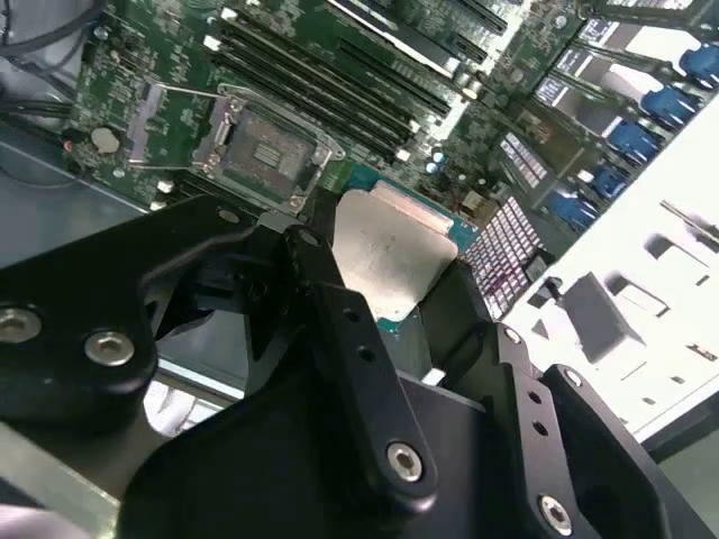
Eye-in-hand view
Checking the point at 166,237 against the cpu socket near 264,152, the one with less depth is the point at 166,237.
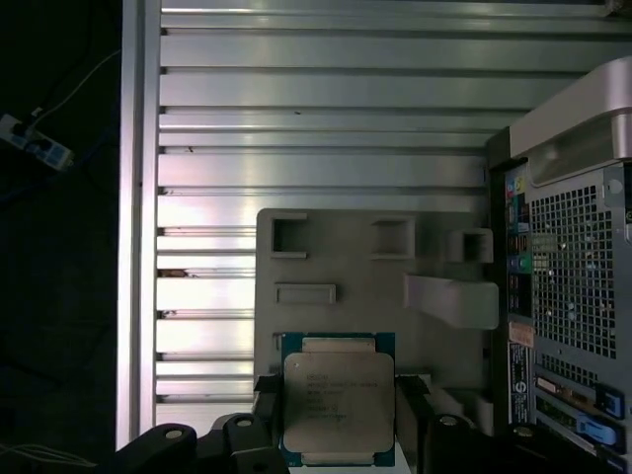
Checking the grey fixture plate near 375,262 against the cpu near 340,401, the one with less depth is the cpu.
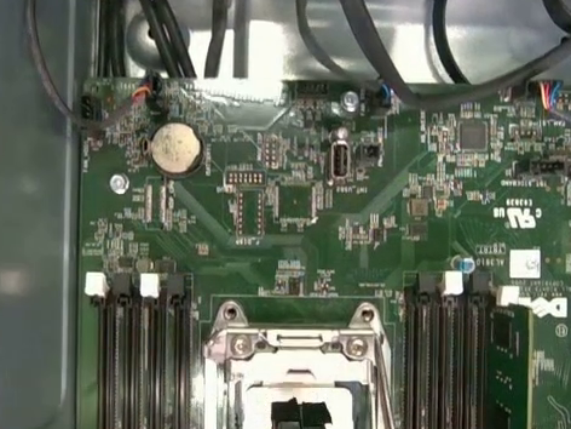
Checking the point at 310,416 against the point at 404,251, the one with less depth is the point at 310,416.
